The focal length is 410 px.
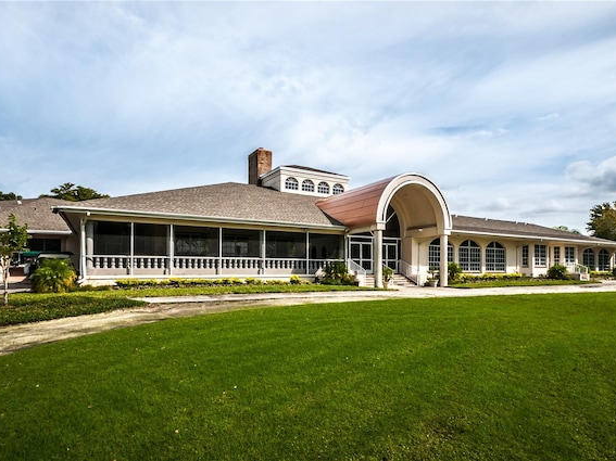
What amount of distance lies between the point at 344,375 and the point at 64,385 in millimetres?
3734

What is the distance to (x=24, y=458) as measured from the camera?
12.1 ft

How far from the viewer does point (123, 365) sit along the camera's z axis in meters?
5.96

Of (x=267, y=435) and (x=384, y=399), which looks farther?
(x=384, y=399)

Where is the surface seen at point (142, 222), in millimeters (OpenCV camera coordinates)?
(-7877, -362, 19175)

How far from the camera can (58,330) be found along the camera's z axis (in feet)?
27.8

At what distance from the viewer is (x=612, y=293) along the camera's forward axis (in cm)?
1748

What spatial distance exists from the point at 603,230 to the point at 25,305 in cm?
6091

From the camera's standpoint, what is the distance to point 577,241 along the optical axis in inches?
1363

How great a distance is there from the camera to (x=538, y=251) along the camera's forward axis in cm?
3356

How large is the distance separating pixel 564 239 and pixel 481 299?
24663 mm

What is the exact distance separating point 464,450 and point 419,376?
5.53 feet

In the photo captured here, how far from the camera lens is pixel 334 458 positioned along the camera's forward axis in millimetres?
3935

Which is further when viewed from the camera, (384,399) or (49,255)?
(49,255)

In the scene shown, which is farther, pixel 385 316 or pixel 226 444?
pixel 385 316

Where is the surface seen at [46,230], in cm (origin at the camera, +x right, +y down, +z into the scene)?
(-1597, 0, 2442)

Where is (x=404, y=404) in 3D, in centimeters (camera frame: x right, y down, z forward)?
(118, 213, 499)

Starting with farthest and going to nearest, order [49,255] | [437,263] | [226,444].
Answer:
1. [437,263]
2. [49,255]
3. [226,444]

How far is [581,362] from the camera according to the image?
6.51m

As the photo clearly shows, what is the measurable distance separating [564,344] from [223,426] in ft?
21.1

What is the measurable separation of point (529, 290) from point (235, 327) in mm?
18102

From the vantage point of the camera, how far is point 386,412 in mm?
4779

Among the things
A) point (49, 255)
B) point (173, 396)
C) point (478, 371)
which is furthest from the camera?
point (49, 255)
